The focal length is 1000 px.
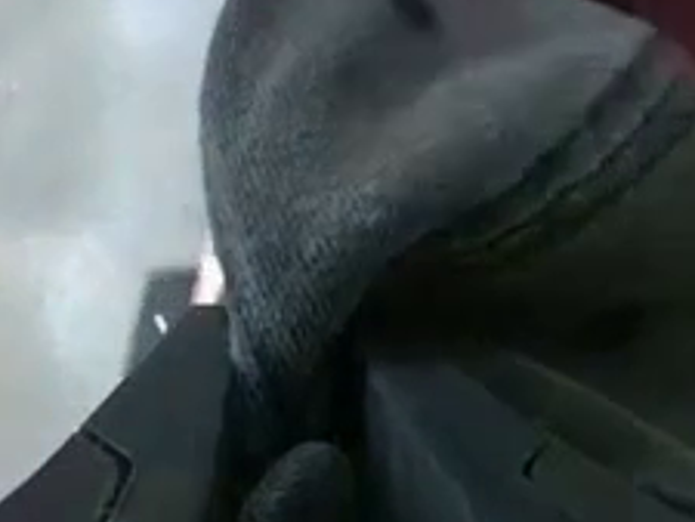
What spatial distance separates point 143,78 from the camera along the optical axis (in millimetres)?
1582

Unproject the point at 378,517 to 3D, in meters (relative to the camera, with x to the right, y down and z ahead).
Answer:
(0.002, 0.022, 0.089)

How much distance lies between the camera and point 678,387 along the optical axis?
0.123m

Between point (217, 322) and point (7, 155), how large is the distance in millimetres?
1626

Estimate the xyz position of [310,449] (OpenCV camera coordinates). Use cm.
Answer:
(-0.4, 1.6, 8.9)

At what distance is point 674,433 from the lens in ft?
0.401

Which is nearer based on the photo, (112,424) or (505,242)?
(112,424)

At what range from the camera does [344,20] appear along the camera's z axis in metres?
0.108

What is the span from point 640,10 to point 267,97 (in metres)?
0.123

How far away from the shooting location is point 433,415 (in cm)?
8.1

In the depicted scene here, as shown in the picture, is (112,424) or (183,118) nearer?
(112,424)

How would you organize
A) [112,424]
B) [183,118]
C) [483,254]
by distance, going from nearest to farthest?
[112,424] < [483,254] < [183,118]

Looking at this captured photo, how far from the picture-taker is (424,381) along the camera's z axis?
8.9 cm

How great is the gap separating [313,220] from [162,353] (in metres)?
0.019

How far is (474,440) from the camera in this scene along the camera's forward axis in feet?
0.254

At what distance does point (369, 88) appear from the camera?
105mm

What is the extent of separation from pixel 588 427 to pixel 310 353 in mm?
34

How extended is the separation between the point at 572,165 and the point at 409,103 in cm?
1.8

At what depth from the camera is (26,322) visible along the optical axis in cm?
152.3

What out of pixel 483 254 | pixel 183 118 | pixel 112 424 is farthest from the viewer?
pixel 183 118

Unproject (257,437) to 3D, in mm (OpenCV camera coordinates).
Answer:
(-8, 15, 88)
